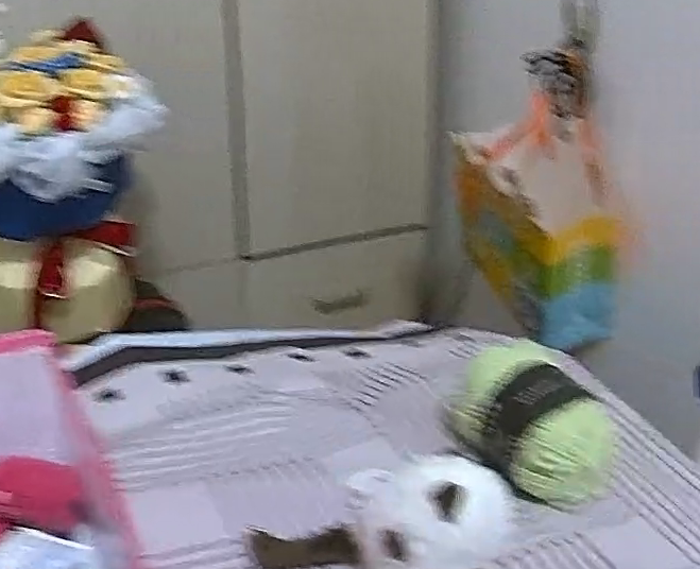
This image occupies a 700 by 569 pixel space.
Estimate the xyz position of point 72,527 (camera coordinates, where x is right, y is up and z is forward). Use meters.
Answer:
(-0.152, -0.132, 0.403)

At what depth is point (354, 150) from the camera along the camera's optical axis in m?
1.257

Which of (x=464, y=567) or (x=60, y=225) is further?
(x=60, y=225)

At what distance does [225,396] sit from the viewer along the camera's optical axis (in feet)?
1.904

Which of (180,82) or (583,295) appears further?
(180,82)

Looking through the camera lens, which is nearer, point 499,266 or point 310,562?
point 310,562

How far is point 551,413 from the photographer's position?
47.3 cm

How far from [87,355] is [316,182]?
26.34 inches

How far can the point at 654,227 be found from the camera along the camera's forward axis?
90.3cm

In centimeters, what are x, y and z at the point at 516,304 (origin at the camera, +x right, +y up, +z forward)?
(22.1, -2.2, 103.7)

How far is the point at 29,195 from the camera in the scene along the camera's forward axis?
76.6 centimetres

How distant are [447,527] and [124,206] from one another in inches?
32.96

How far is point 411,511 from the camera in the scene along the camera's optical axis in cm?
38.4

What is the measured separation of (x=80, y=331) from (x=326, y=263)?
1.656ft

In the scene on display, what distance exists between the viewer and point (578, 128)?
968 mm

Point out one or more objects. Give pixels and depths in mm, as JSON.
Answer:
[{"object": "white plush toy", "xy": [427, 520], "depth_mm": 382}, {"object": "colourful paper bag", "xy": [534, 243], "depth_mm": 924}, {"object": "green yarn ball", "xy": [541, 434], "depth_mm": 468}, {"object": "pink fluffy ball", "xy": [31, 487], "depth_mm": 400}]

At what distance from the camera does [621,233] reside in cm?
94.5

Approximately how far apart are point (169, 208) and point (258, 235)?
0.155 m
